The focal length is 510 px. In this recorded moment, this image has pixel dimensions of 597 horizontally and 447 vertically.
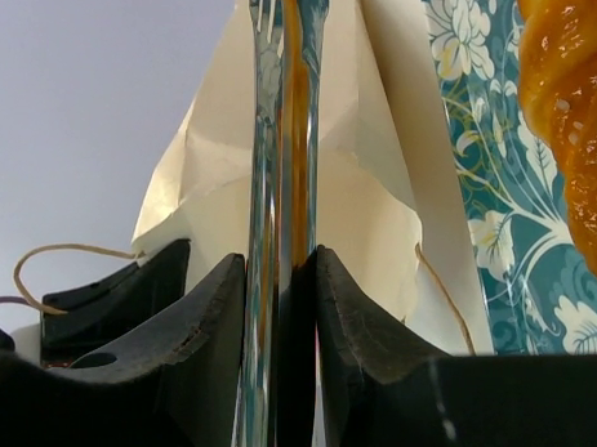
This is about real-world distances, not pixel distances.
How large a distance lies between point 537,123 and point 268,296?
3.87 inches

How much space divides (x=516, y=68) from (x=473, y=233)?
0.360 ft

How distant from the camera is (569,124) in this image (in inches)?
5.58

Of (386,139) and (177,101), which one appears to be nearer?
(386,139)

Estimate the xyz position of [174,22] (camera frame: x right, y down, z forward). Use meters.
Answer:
(-0.199, -0.323, 0.799)

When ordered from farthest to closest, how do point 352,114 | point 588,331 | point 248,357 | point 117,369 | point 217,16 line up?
point 217,16, point 352,114, point 588,331, point 248,357, point 117,369

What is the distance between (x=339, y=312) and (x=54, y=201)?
2.745 ft

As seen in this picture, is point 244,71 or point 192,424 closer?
point 192,424

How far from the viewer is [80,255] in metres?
0.842

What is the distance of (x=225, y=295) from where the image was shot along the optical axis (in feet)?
0.357

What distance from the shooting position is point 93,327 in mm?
377

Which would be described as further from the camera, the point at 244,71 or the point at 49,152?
the point at 49,152

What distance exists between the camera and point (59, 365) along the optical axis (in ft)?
1.218

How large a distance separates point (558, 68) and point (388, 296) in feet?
0.875

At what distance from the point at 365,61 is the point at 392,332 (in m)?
0.308

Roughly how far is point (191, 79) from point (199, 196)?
1.787 feet

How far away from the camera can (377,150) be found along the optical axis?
295 mm

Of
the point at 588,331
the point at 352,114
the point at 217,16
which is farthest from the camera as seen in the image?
the point at 217,16

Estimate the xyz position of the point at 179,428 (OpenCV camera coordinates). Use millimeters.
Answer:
(-16, 27, 69)

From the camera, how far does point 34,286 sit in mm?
845

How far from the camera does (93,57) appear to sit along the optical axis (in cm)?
79.8

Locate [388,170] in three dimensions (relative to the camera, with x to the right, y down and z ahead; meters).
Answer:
(0.052, -0.030, 0.292)

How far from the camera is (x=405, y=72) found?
386 millimetres
